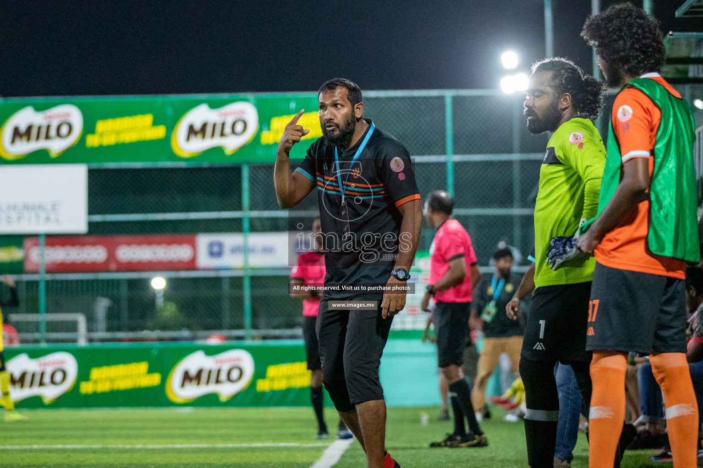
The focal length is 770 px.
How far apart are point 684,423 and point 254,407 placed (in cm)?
967

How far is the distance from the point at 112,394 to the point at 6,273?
3022 mm

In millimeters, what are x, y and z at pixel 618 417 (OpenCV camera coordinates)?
(1062, 732, 3049)

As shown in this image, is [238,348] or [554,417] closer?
[554,417]

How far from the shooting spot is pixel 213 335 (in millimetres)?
13883

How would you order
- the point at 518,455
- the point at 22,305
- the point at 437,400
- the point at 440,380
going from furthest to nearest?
the point at 22,305, the point at 437,400, the point at 440,380, the point at 518,455

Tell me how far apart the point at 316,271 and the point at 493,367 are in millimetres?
3154

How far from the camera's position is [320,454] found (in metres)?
6.25

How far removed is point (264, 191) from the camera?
33.0 metres

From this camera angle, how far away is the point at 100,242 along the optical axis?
13.1 metres

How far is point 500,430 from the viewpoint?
8.16 m

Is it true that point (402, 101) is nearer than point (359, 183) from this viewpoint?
No

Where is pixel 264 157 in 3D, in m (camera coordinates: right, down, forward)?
(-1.42, -1.25, 12.52)

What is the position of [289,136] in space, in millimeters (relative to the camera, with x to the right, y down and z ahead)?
(-321, -502, 3941)

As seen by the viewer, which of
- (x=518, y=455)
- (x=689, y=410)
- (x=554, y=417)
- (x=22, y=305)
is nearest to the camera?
(x=689, y=410)

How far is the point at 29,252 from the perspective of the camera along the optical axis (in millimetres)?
12992

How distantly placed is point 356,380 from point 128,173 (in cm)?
3116

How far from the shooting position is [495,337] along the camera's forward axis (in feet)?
31.2

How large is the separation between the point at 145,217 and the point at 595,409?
1031 cm

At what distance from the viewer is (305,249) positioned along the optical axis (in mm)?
7957

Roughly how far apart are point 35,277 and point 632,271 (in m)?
11.5

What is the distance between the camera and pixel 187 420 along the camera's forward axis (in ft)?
33.2

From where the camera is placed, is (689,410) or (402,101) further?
(402,101)
